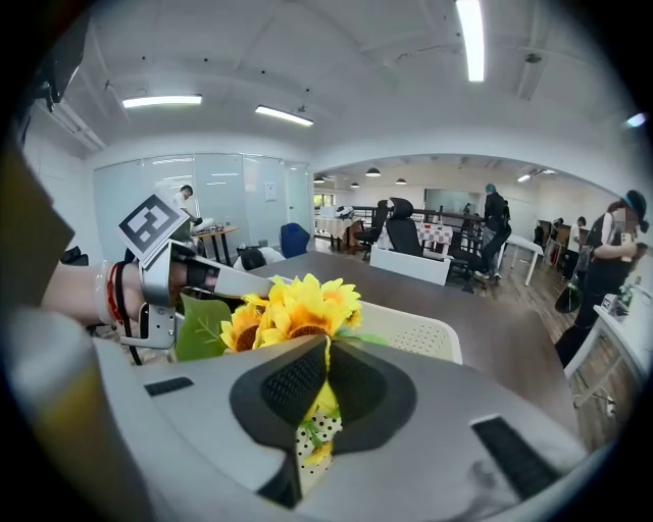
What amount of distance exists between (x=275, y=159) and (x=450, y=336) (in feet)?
14.67

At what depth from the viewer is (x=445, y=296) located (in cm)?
46.6

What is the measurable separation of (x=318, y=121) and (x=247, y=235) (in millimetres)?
3571

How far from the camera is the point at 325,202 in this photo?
18.370 feet

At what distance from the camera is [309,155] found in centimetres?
408.9

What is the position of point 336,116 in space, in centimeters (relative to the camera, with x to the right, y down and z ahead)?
(22.0, -366.3, 315.2)

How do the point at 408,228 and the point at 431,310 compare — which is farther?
the point at 408,228

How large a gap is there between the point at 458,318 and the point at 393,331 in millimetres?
313

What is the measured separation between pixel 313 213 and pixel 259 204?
1732 mm

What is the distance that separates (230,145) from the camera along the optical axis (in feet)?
8.53

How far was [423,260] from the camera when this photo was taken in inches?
22.99

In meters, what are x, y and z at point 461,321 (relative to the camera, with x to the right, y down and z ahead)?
(0.384, 0.183, 0.339)

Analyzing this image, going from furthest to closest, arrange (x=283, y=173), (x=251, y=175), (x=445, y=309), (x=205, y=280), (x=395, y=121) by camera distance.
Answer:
(x=283, y=173), (x=251, y=175), (x=395, y=121), (x=445, y=309), (x=205, y=280)

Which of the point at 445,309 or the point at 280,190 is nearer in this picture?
the point at 445,309

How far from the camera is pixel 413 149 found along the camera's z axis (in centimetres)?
245.9

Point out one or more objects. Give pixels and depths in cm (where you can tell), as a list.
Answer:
- basket [418,331]: 19.9 cm
- sunflowers [297,312]

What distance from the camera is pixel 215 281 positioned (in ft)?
0.45

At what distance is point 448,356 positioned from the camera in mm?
138
